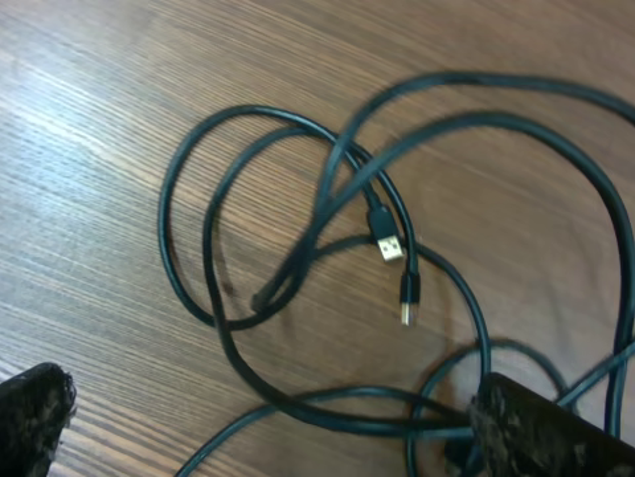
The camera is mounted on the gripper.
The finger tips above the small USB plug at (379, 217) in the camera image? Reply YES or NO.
NO.

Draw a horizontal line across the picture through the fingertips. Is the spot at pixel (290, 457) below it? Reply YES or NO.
YES.

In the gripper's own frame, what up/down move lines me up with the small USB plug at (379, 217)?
Down by 3.0 centimeters.

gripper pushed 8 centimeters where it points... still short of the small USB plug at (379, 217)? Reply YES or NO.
YES.

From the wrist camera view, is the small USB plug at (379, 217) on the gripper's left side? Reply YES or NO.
NO.

